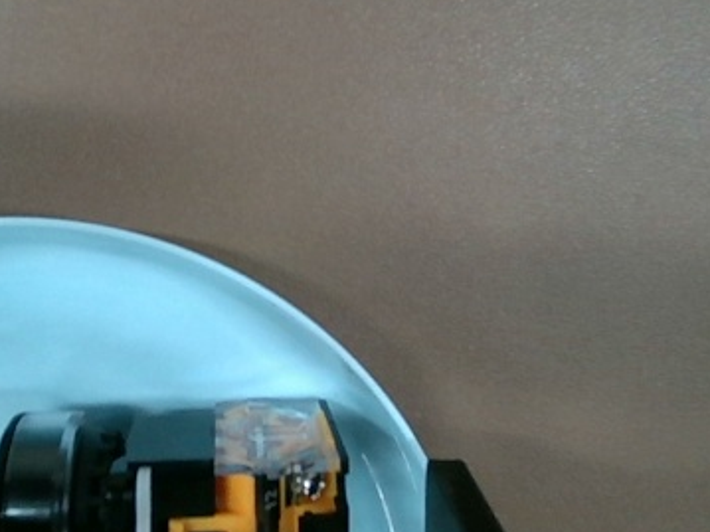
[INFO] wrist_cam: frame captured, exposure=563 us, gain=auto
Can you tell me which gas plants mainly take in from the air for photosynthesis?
Carbon dioxide

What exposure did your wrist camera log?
563 us

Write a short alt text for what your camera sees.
Black and orange electrical part on a light blue plate

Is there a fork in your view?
No, there isn't.

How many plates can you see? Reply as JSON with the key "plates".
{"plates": 1}

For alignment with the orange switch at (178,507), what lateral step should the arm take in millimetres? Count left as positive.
3

